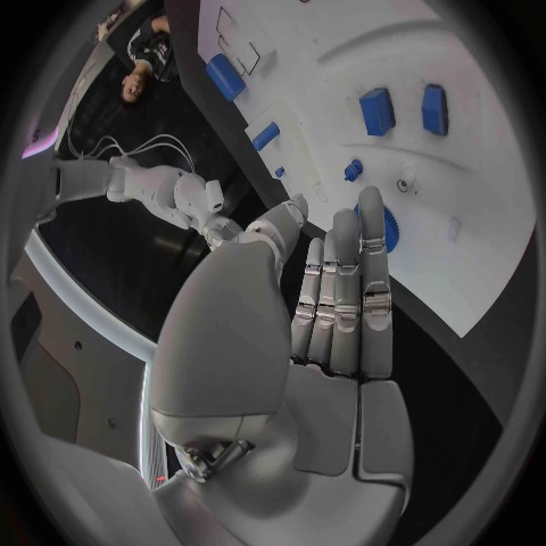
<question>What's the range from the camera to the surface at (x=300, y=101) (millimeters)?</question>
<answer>121</answer>
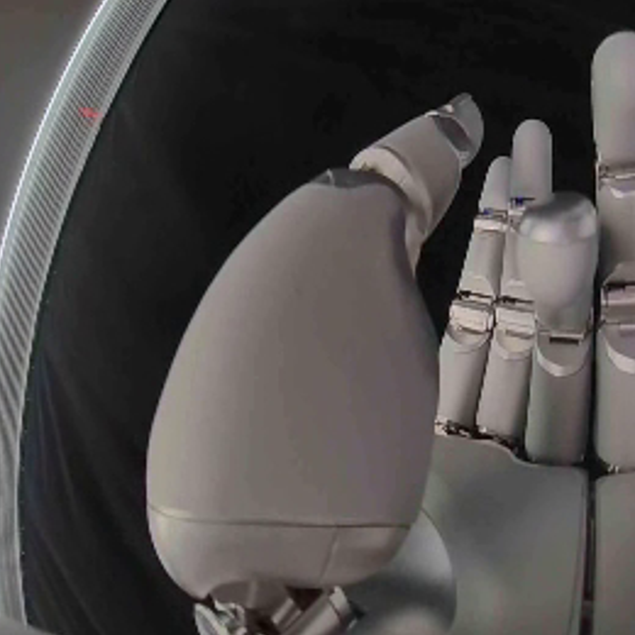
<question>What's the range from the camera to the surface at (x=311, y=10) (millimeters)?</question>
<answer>694</answer>
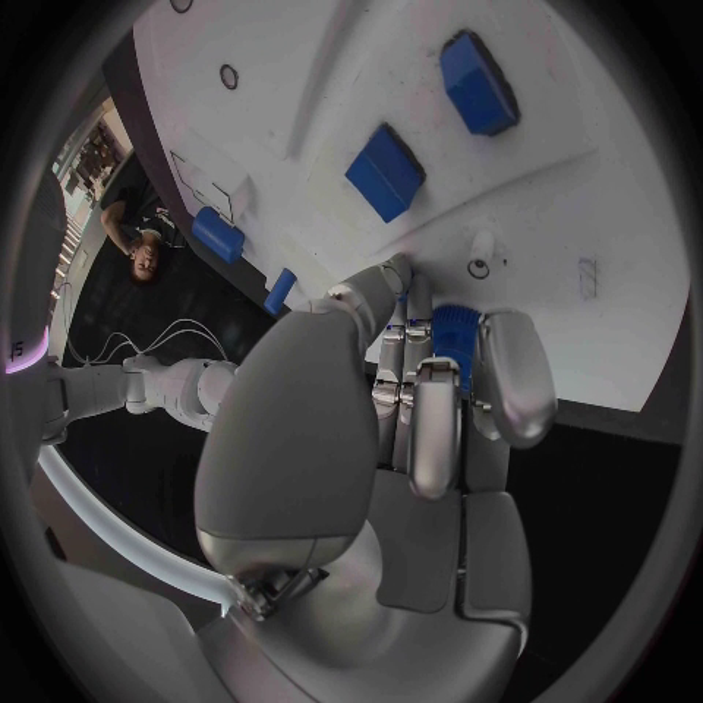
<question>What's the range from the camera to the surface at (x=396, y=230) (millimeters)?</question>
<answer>84</answer>
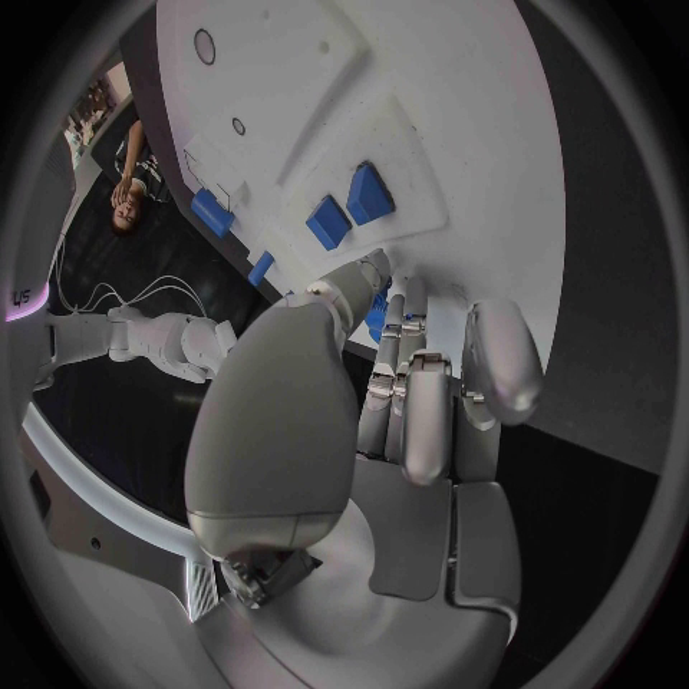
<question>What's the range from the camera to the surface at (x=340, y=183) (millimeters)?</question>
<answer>88</answer>
